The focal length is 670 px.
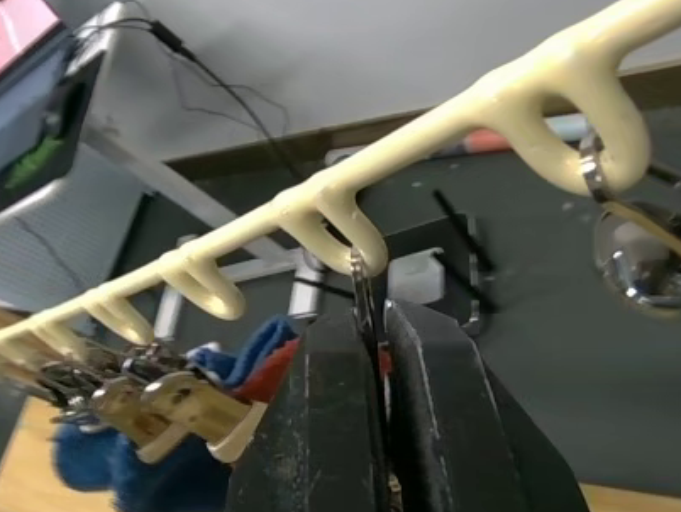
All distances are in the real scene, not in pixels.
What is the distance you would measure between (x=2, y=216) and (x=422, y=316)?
1.081 metres

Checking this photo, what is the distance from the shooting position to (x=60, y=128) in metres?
1.014

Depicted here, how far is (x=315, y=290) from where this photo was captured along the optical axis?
1.350 meters

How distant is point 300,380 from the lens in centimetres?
7.6

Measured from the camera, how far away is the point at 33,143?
105.6cm

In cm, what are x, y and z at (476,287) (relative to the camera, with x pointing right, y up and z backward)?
(23.0, -5.3, -112.8)

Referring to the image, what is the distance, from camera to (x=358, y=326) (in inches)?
3.41

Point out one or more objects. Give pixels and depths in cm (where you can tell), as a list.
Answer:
- hanger (520, 82)
- clip (363, 295): 9.8 cm

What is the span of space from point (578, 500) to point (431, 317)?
32 millimetres

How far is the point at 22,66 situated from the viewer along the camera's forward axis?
4.033 ft

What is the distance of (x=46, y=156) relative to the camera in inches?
39.79

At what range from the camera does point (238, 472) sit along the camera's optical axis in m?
0.069

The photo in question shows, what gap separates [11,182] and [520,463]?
44.90 inches

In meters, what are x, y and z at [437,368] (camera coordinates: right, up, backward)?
(0.011, -0.013, -0.078)
